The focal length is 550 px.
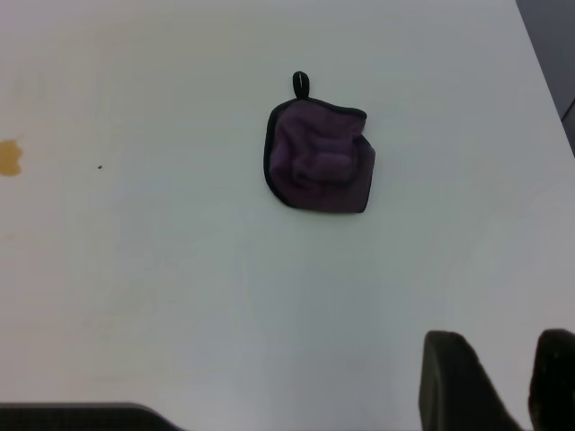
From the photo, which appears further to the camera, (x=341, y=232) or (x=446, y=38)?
(x=446, y=38)

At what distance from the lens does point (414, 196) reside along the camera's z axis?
1.879 ft

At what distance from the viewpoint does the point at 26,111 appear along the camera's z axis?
61.8 centimetres

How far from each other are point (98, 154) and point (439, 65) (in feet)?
1.368

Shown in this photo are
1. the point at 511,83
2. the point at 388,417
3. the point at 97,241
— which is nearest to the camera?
the point at 388,417

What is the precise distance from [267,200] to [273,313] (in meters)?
0.124

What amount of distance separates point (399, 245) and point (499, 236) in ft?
0.336

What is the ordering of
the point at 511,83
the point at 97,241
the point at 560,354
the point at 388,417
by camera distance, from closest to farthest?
the point at 560,354 → the point at 388,417 → the point at 97,241 → the point at 511,83

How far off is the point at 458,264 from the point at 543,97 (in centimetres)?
26.2

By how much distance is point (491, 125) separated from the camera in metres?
0.627

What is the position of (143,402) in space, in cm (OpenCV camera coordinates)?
(-11.5, 15.2, 45.6)

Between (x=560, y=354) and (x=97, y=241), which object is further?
(x=97, y=241)

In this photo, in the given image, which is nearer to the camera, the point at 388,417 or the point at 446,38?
the point at 388,417

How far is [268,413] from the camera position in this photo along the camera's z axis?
45.4 cm

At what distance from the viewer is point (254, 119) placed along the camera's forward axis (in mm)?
622

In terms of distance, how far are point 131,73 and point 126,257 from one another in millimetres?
248

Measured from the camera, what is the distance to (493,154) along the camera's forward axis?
604 millimetres

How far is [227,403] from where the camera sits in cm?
45.7

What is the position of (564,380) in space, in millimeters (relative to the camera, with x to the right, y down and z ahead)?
(58, 33, 113)

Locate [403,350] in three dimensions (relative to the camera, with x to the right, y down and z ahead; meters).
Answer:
(0.107, 0.116, 0.485)

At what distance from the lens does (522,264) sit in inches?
21.03

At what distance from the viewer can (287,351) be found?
1.579ft

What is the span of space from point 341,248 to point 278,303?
8.5 centimetres
